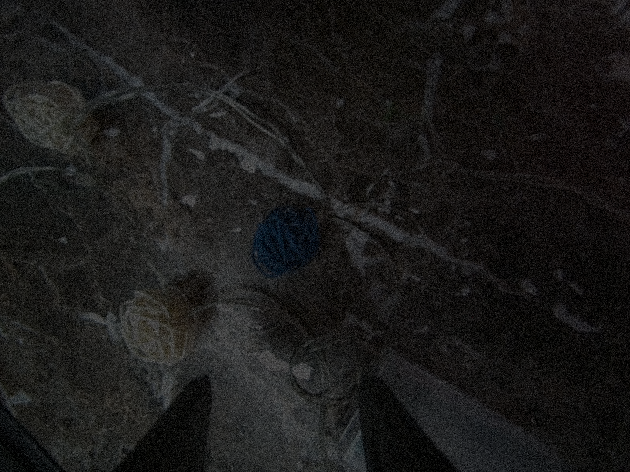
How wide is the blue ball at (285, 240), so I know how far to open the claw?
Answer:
29 mm
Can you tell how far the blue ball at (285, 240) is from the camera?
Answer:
110 mm
